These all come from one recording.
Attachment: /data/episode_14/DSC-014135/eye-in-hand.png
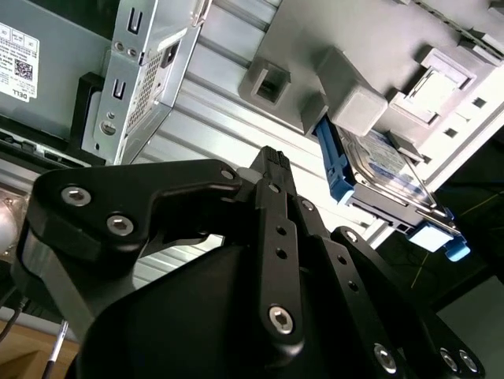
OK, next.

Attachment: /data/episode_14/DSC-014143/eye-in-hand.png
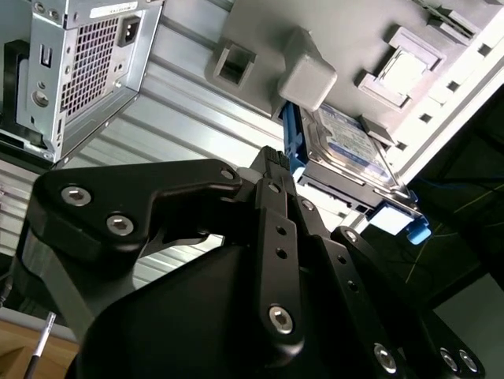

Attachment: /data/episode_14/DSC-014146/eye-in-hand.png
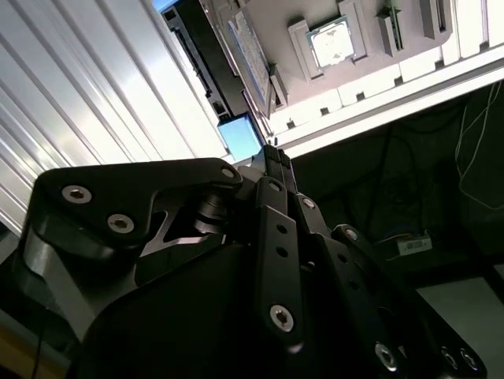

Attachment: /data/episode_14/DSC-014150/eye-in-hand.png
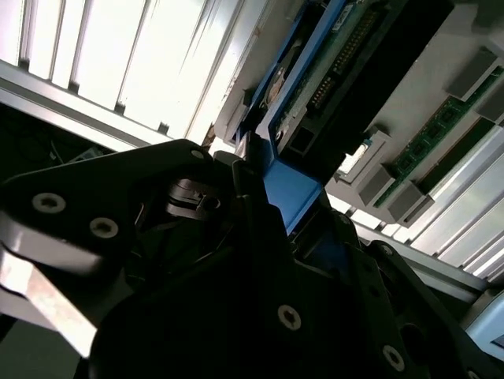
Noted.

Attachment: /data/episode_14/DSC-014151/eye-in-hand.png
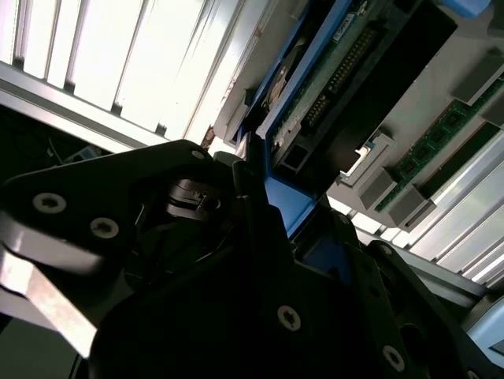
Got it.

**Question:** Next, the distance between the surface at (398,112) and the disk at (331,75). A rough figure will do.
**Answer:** 17 cm

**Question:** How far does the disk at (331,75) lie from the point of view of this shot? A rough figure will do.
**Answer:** 11 cm

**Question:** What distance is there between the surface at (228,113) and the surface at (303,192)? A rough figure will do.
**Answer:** 15 cm

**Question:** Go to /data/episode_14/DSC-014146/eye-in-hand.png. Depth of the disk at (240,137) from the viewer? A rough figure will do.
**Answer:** 19 cm

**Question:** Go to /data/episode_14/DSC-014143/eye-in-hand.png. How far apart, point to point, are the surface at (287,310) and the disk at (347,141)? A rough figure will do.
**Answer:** 22 cm

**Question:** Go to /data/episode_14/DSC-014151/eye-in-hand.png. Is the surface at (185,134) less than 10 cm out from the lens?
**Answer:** no

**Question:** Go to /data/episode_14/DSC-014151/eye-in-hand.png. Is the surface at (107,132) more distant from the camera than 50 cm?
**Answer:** no

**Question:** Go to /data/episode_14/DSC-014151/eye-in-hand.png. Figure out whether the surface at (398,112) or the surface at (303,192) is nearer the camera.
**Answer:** the surface at (303,192)

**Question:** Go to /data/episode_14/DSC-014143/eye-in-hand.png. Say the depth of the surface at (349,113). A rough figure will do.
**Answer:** 34 cm

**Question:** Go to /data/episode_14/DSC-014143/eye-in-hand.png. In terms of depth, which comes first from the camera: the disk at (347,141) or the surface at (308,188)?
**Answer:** the disk at (347,141)

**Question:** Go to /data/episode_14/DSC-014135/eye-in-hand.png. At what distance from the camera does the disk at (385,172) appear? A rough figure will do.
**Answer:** 26 cm

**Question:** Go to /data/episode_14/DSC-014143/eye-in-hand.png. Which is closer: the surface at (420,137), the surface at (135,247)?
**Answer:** the surface at (135,247)

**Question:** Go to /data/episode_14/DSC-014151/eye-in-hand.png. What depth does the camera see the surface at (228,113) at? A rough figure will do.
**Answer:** 25 cm

